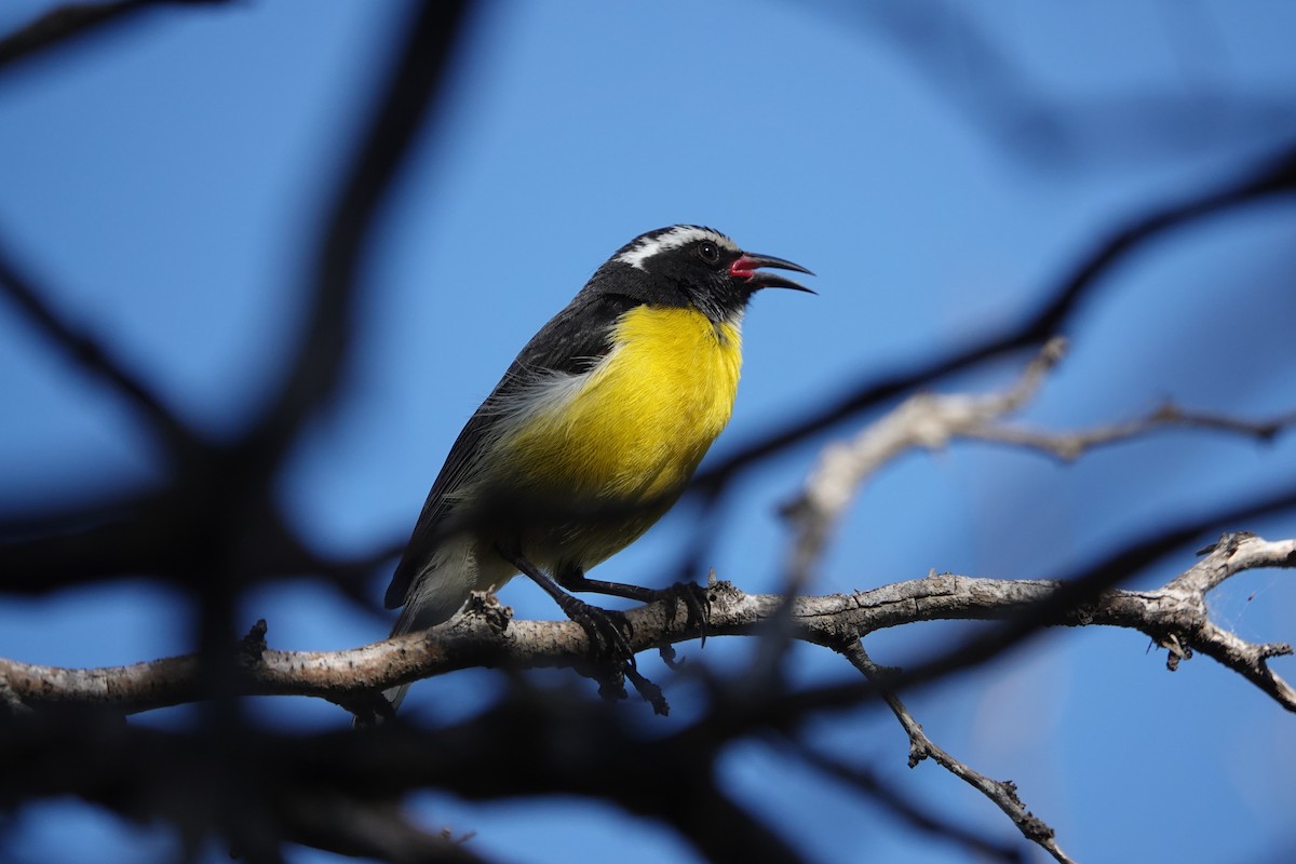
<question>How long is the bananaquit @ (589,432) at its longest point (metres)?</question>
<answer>0.100 m.</answer>
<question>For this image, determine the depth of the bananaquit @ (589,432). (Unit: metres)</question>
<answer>0.325 m.</answer>
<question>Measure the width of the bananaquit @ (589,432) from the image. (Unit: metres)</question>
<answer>0.037 m.</answer>
